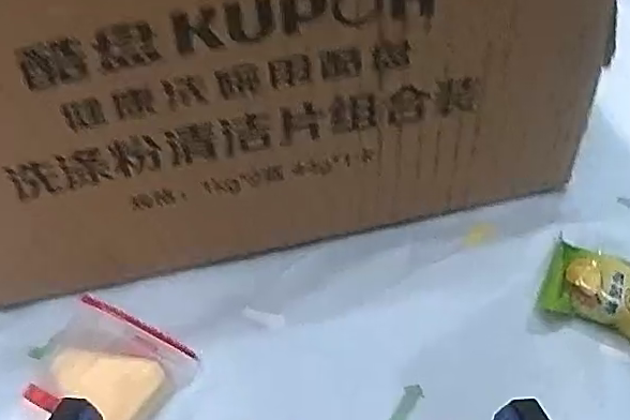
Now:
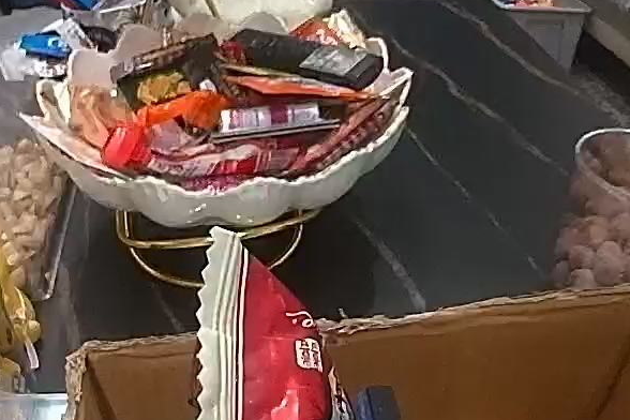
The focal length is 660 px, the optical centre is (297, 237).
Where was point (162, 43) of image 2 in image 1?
out of view
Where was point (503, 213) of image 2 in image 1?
out of view
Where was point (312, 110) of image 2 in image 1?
out of view
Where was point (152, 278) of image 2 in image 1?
out of view
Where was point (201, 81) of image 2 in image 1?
out of view
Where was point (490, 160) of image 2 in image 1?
out of view
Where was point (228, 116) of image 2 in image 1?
out of view
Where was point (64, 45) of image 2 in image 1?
out of view
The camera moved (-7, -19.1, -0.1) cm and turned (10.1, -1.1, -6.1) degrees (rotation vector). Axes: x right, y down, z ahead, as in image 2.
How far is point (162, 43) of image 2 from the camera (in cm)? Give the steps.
Match in image 1: out of view, so can't triangulate
Depth ~ 56.6 cm
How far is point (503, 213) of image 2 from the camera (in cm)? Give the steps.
Match in image 1: out of view, so can't triangulate
Depth ~ 53.8 cm
